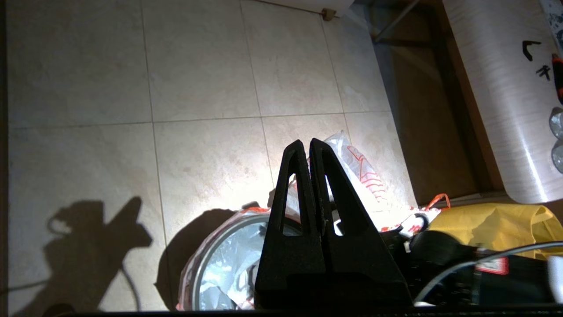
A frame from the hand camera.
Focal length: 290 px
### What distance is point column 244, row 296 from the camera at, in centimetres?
57.4 centimetres

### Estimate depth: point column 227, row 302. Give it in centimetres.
53.4 centimetres

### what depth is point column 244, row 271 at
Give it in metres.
0.584 metres

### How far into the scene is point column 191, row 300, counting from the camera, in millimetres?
462 millimetres

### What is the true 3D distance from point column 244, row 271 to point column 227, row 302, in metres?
0.069 metres

